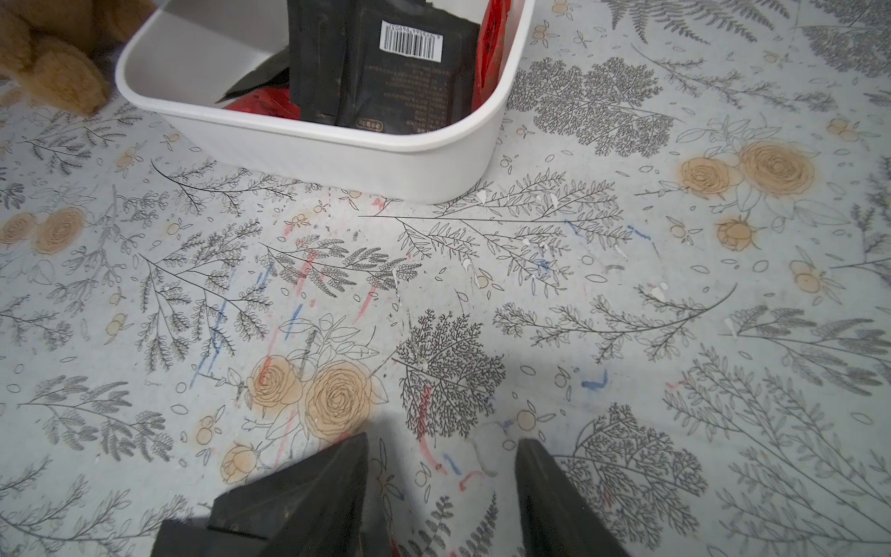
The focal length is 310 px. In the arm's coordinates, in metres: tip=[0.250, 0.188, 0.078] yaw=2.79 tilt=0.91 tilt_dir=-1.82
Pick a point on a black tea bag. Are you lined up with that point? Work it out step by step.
Black tea bag: pixel (413, 45)
Going straight down, the gripper lands at: (458, 449)
Gap right in the image ≈ -0.020 m
Gap up in the image ≈ 0.196 m
Image right, in the arm's axes = (cos(yaw), sin(yaw)) = (cos(2.79), sin(2.79)) = (-0.939, 0.344)
Image up, in the arm's axes = (-sin(yaw), cos(yaw)) = (-0.344, -0.939)
Move = gap right · image right + gap up · image up = -0.020 · (-0.939, 0.344) + 0.196 · (-0.344, -0.939) = (-0.049, -0.191) m
New position = tip + move = (0.250, 0.188) + (-0.049, -0.191) = (0.201, -0.003) m
Length of the move = √((-0.049)² + (-0.191)²) = 0.197 m
Lined up (within 0.02 m)? 0.197 ≥ 0.02, so no
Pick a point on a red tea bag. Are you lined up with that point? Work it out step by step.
Red tea bag: pixel (490, 45)
Going straight down, the gripper lands at: (458, 449)
Gap right in the image ≈ 0.025 m
Gap up in the image ≈ 0.200 m
Image right, in the arm's axes = (cos(yaw), sin(yaw)) = (cos(2.79), sin(2.79)) = (-0.939, 0.344)
Image up, in the arm's axes = (-sin(yaw), cos(yaw)) = (-0.344, -0.939)
Move = gap right · image right + gap up · image up = 0.025 · (-0.939, 0.344) + 0.200 · (-0.344, -0.939) = (-0.092, -0.179) m
New position = tip + move = (0.250, 0.188) + (-0.092, -0.179) = (0.158, 0.009) m
Length of the move = √((-0.092)² + (-0.179)²) = 0.201 m
Lined up (within 0.02 m)? 0.201 ≥ 0.02, so no
